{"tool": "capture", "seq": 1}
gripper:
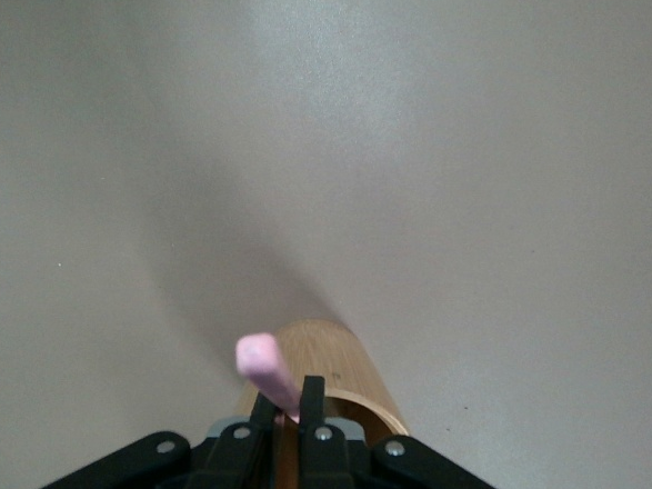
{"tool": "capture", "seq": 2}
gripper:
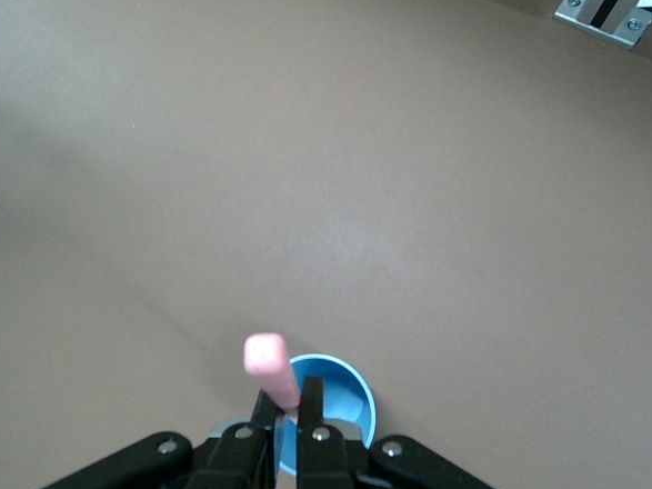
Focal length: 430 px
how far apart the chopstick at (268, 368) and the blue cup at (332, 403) roughly 28.1 centimetres
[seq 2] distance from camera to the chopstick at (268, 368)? roughly 10.6 centimetres
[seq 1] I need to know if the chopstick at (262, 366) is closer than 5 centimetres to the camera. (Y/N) N
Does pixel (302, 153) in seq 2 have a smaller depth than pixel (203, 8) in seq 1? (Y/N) N
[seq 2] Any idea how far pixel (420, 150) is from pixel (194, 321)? roughly 27.5 centimetres
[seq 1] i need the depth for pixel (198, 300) roughly 27.6 centimetres
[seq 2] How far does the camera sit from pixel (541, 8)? roughly 43.9 centimetres
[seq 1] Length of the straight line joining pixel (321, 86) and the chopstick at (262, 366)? roughly 21.2 centimetres
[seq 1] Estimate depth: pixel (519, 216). roughly 28.4 centimetres
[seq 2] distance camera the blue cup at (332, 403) roughly 36.6 centimetres
